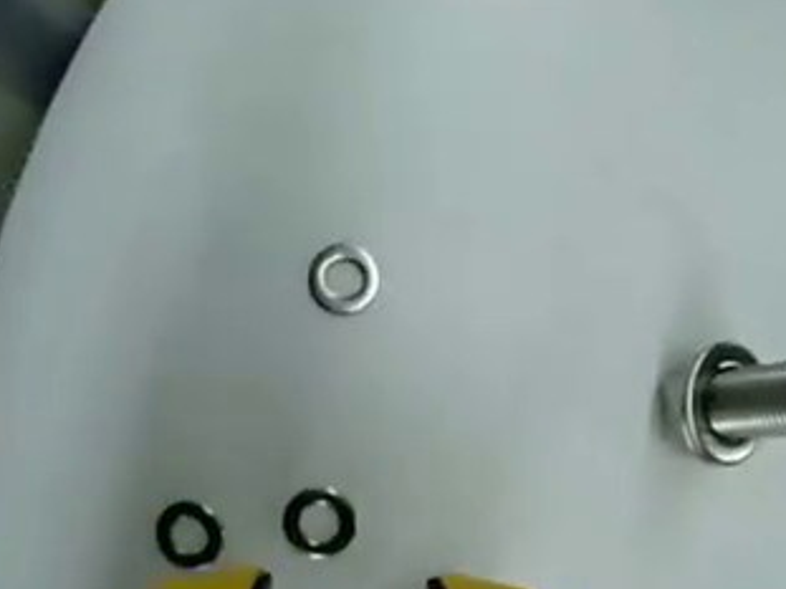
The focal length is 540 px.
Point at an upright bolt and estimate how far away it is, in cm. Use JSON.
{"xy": [764, 400], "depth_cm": 10.0}
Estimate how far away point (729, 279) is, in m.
0.145
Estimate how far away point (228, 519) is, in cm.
13.9
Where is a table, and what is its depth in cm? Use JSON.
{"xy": [562, 135], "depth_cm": 15.2}
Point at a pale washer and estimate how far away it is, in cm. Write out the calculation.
Pixel: (327, 281)
Opposite edges: (309, 279), (380, 279)
Size in pixels = 380 − 309 = 71 px
Actual size ≈ 1.9 cm
Depth = focal length × actual size / size in pixels = 540 × 1.9 / 71 = 14.5 cm
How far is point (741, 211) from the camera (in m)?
0.149
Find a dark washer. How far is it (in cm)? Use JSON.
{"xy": [170, 537], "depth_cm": 13.8}
